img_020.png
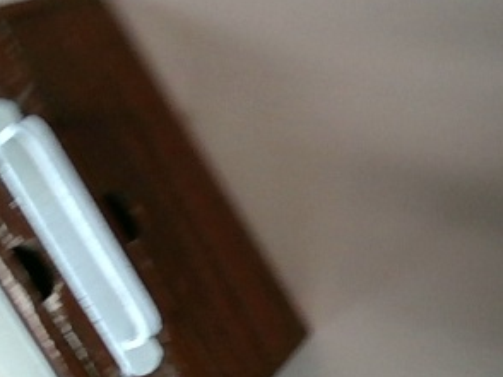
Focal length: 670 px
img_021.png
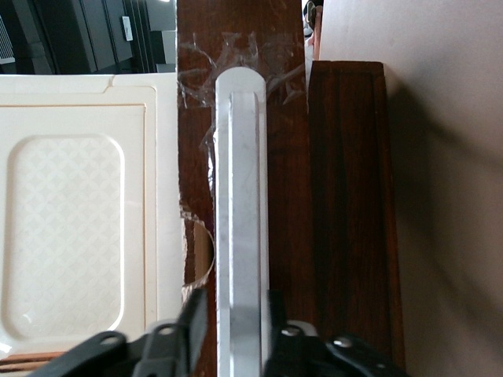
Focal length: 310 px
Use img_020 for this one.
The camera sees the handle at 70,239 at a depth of 43.6 cm.
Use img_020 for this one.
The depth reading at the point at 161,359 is 46.2 cm.
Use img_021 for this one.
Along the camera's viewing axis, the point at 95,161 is 31.3 cm out.
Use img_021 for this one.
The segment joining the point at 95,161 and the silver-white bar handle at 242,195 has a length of 23.5 cm.
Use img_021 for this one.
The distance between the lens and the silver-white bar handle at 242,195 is 14.2 cm.
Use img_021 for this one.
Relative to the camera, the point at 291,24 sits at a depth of 18.5 cm.
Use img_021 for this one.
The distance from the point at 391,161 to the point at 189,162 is 21.8 cm.
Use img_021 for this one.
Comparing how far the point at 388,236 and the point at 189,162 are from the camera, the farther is the point at 388,236.
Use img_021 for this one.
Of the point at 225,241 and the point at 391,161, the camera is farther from the point at 391,161.
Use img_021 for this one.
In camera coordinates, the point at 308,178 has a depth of 18.6 cm.
